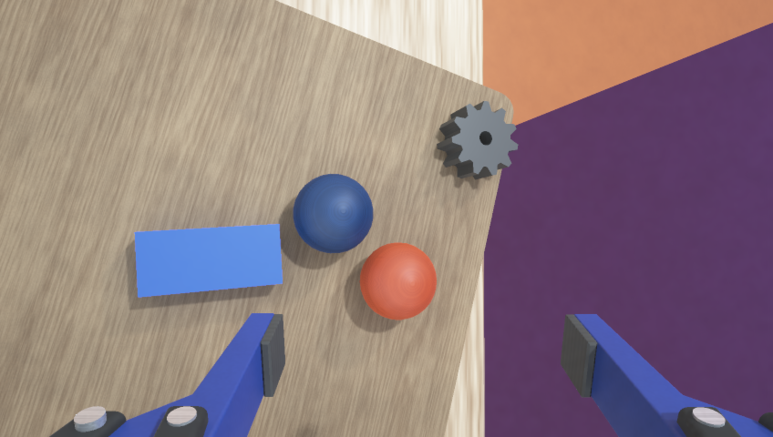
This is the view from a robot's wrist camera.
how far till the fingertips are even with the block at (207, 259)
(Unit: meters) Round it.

0.11 m

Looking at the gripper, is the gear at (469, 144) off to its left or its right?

right

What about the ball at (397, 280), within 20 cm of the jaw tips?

yes

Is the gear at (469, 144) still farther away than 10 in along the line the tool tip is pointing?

no

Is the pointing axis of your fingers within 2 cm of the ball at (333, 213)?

no

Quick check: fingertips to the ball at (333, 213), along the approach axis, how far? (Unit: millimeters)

121 mm

